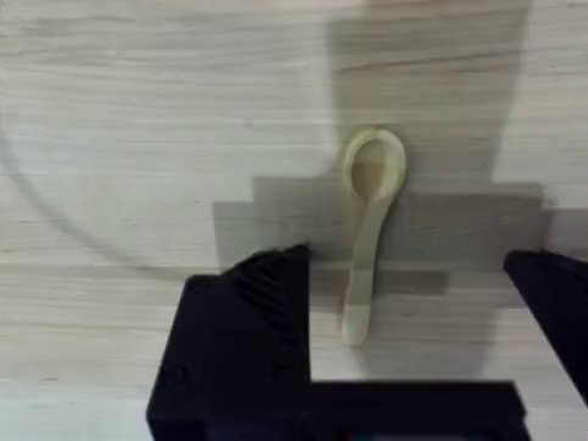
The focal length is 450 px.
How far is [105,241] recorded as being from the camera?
0.21 meters

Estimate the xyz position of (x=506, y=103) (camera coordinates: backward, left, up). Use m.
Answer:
(-0.171, -0.083, 0.046)

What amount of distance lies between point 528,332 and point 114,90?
0.22 m

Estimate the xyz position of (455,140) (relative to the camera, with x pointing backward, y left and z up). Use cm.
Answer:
(-17.9, -6.5, 3.3)

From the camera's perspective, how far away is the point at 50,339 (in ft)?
0.79

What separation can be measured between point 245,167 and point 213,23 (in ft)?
0.18

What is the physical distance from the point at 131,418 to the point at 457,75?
0.832 feet

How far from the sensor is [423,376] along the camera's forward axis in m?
0.24

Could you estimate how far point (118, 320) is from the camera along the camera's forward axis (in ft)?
0.76

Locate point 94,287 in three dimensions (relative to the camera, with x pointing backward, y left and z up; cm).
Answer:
(-22.2, 9.7, -3.3)

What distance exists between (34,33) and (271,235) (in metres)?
0.12

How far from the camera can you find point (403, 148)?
0.595 feet

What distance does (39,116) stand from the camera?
7.19 inches

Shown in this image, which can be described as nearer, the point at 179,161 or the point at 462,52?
the point at 462,52

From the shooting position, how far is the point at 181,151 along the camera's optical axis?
0.612ft

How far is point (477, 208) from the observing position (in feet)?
0.63

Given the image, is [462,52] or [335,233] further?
[335,233]

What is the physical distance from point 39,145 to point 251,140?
0.289 ft

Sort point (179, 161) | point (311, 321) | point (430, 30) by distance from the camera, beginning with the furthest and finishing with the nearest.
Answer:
1. point (311, 321)
2. point (179, 161)
3. point (430, 30)

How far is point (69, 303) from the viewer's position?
0.745 feet

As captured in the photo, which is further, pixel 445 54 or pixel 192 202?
pixel 192 202

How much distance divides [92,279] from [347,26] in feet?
0.54

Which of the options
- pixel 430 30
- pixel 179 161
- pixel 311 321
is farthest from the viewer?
pixel 311 321
